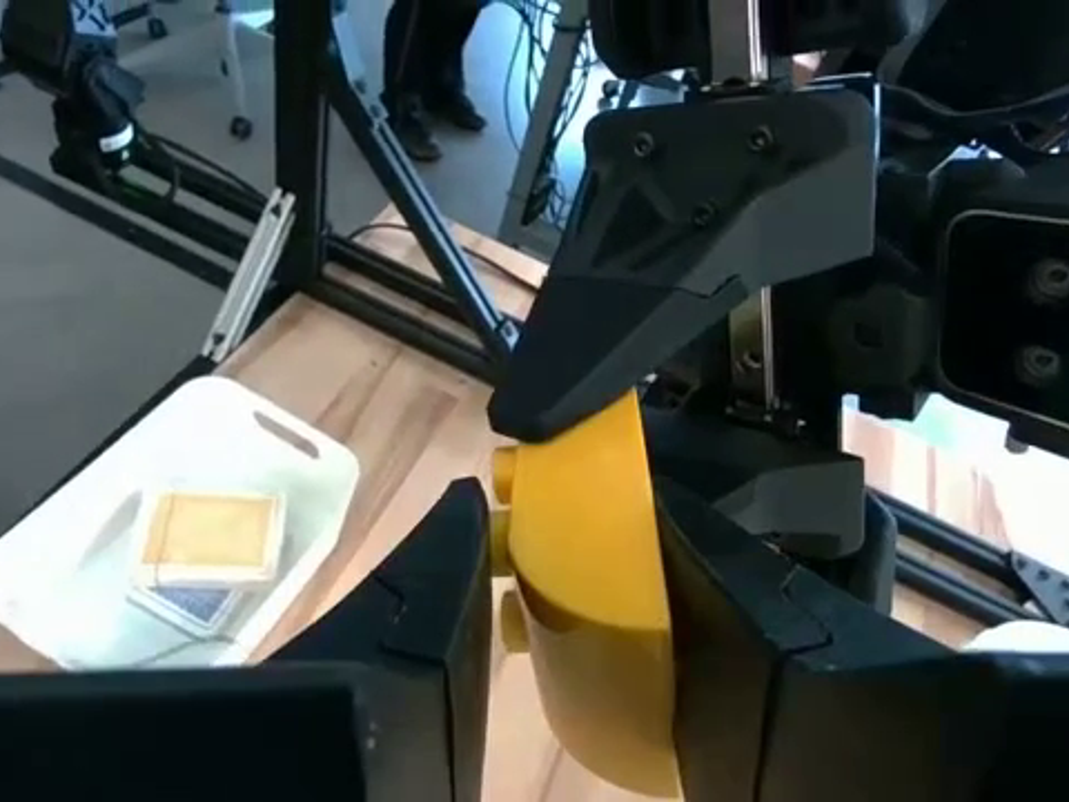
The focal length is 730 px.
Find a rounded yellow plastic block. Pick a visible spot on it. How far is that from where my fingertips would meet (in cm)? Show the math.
Where the fingertips would meet: pixel (578, 525), depth ≈ 10.9 cm
Rounded yellow plastic block: pixel (584, 544), depth ≈ 8.8 cm
Forward = object depth - fingertip depth = 8.8 - 10.9 = -2.1 cm
Right of the fingertips ≈ -0.1 cm
Down from the fingertips ≈ -0.1 cm
Straight-line distance = √(forward² + right² + down²) = √((-2.1)² + (-0.1)² + (-0.1)²) = 2.1 cm
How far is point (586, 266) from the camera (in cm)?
12.6
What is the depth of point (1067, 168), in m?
0.150
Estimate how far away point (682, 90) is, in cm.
15.1
